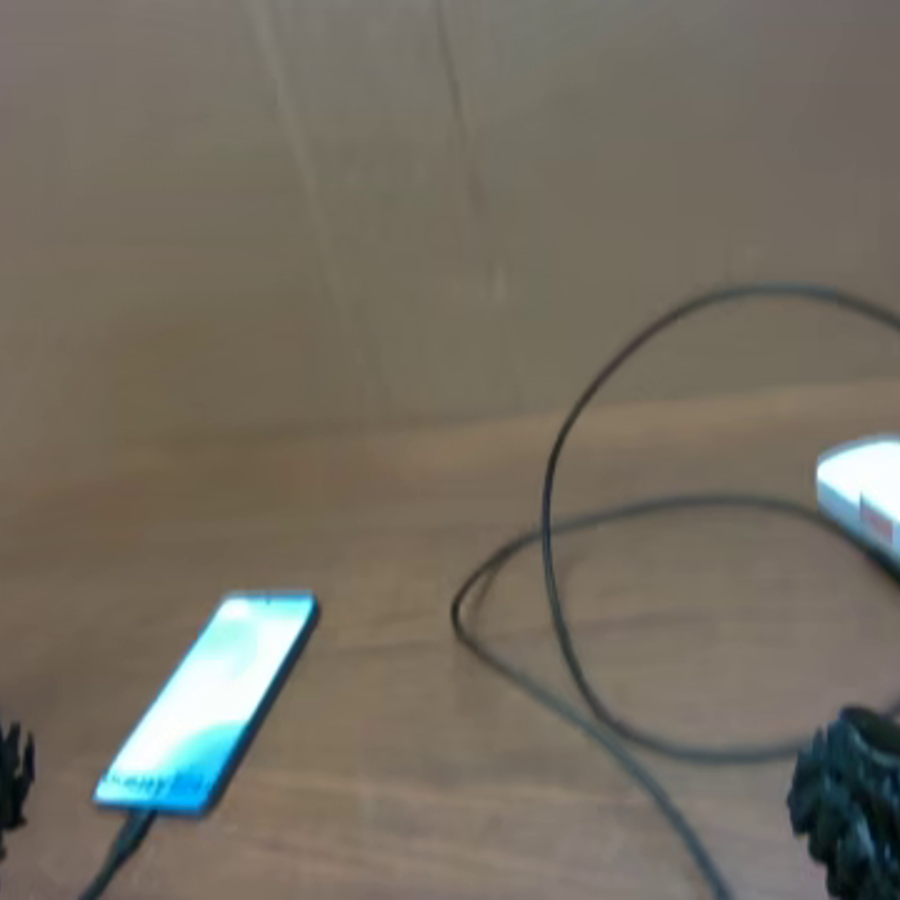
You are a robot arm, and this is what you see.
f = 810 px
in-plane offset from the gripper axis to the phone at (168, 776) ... 14cm to the left, 26cm down
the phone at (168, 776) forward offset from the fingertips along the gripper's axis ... 24cm
